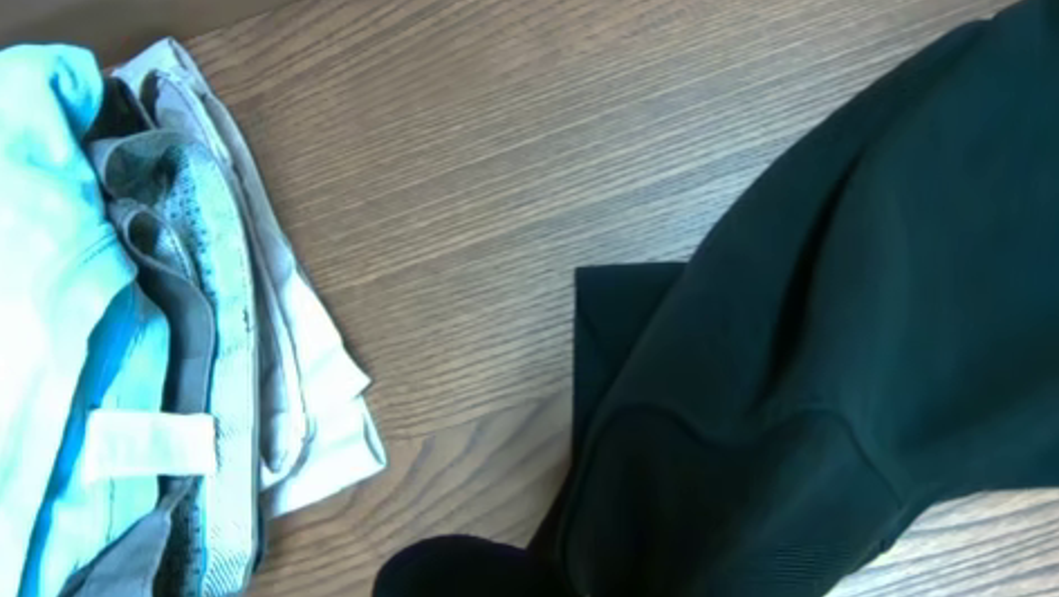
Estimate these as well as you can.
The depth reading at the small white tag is 11.6 inches.
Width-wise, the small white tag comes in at 1.0 inches.
